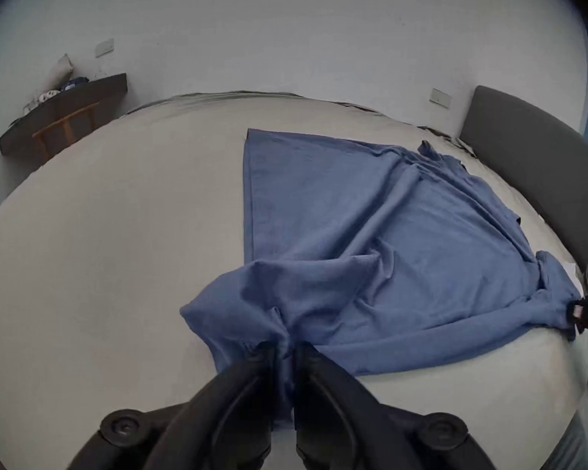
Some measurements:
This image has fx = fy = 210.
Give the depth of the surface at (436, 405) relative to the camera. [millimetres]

Roughly 95 millimetres.

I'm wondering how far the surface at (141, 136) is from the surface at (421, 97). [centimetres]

Roughly 148.0 centimetres.

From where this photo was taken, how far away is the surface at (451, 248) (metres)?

Roughly 0.210 metres.

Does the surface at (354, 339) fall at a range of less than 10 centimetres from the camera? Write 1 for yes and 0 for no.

0

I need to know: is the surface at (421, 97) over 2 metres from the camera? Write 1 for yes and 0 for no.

0

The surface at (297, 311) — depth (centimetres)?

Roughly 13.2 centimetres.

